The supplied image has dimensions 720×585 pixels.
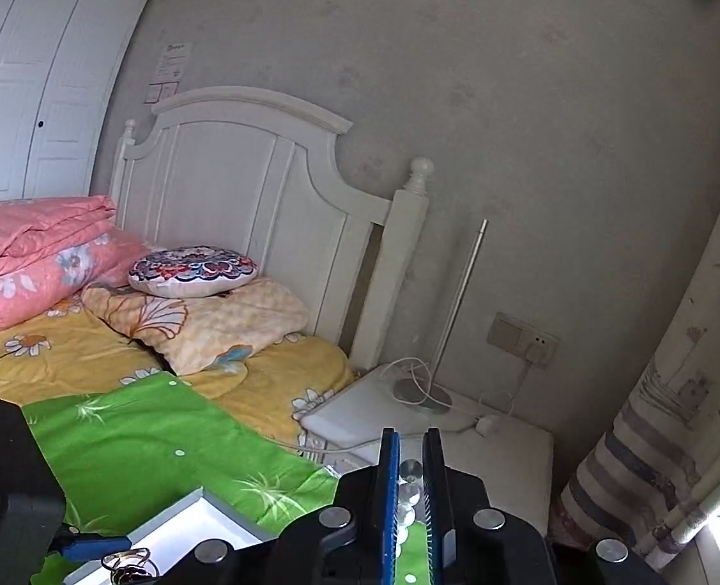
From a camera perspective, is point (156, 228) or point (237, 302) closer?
point (237, 302)

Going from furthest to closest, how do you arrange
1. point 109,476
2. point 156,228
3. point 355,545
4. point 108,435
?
point 156,228
point 108,435
point 109,476
point 355,545

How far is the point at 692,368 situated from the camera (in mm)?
489

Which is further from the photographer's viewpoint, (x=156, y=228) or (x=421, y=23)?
(x=156, y=228)

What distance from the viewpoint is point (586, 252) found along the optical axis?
84.0 centimetres

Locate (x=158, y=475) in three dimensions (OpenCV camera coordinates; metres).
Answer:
(-0.215, 0.178, 0.336)

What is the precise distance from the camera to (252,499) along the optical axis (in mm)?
345

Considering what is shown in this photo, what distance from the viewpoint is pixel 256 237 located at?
1.228 meters

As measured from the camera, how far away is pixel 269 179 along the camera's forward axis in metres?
1.183

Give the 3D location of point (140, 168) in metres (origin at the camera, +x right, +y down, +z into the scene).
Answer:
(-0.991, -0.582, 1.516)

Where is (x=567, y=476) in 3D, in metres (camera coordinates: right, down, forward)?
(0.530, 0.466, 0.828)

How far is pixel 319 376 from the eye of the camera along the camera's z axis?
941 millimetres

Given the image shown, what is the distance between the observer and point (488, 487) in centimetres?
65.7

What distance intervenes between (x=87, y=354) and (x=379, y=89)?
40.49 inches

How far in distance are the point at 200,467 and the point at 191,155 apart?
1295 millimetres

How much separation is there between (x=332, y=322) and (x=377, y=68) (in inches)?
30.18

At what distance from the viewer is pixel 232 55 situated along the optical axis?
4.218 feet

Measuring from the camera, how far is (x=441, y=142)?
97.5 centimetres

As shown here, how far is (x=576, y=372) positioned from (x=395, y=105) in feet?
2.854

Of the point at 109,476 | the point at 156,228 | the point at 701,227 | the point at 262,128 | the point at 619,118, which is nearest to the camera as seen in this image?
the point at 109,476

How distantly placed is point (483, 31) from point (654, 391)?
0.995 m

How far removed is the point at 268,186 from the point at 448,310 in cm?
67.2

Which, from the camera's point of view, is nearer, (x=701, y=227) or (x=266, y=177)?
(x=701, y=227)
